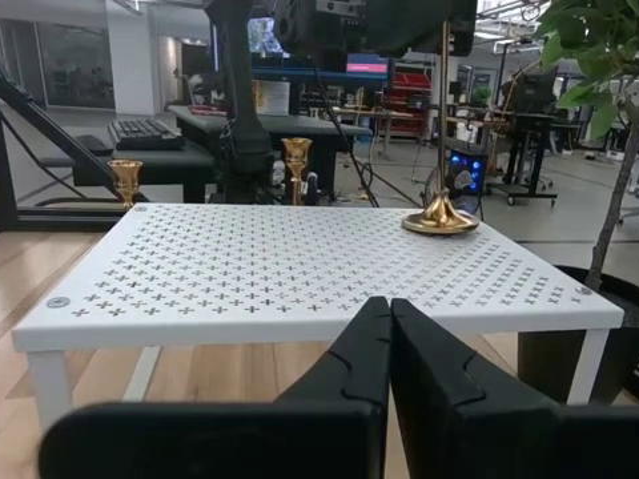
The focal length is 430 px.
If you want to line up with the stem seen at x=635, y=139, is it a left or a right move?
right

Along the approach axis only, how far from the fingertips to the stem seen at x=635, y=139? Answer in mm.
248 mm

